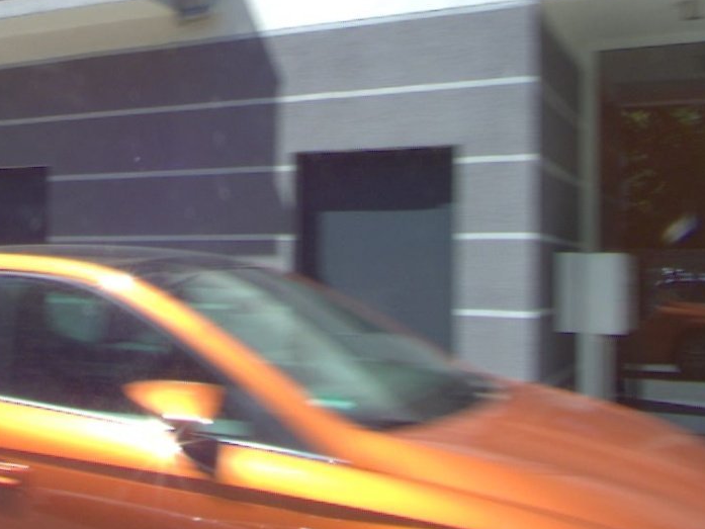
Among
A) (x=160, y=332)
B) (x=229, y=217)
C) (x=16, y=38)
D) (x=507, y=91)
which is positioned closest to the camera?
(x=160, y=332)

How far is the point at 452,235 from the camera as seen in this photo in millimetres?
7195

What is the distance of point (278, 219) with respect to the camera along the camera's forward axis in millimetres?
7519

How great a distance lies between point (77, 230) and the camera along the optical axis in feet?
26.6

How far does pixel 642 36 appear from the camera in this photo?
9.12m

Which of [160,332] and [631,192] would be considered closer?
[160,332]

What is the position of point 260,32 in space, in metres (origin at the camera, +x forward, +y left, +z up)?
(7.60, 0.71, 1.71)

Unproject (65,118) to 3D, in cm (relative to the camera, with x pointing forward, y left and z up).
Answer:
(820, 244, 120)

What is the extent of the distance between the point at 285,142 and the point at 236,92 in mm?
572

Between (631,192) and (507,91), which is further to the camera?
(631,192)

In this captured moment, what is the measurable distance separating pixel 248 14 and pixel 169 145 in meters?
1.17

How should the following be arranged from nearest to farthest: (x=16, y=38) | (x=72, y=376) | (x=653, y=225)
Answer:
1. (x=72, y=376)
2. (x=16, y=38)
3. (x=653, y=225)

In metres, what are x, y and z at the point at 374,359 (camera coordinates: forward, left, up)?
(3.41, -0.06, -0.30)

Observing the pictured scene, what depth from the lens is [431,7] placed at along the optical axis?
7.16 metres

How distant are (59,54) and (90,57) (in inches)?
13.7

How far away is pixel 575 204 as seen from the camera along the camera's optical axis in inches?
347

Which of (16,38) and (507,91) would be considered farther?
(16,38)

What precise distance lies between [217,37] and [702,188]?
676 cm

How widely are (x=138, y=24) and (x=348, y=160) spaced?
2.12 m

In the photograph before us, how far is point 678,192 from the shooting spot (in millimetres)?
12356

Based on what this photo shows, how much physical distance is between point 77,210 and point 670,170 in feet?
23.9

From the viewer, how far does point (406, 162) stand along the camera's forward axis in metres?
7.33

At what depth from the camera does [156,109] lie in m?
7.89
